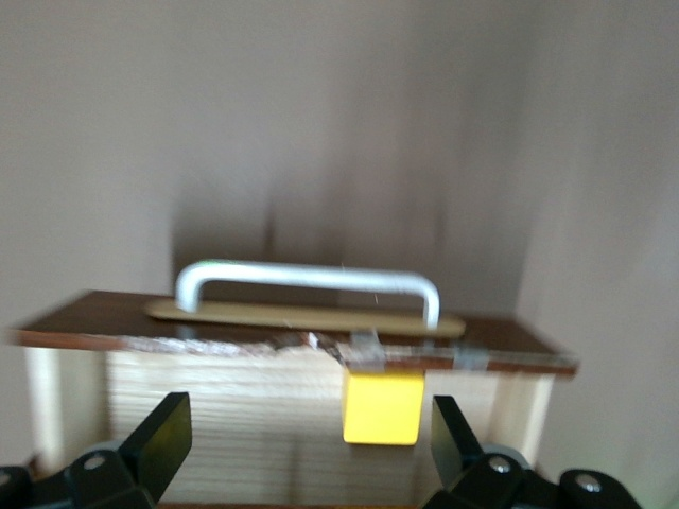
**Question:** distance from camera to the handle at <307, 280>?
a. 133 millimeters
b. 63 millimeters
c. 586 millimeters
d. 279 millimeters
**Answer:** d

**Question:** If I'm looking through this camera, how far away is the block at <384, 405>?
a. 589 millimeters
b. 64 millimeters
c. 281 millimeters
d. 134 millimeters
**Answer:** c

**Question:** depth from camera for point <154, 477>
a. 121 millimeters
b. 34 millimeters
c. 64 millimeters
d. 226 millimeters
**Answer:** a

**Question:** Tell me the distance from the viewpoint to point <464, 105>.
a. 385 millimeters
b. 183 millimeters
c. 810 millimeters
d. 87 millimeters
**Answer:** a

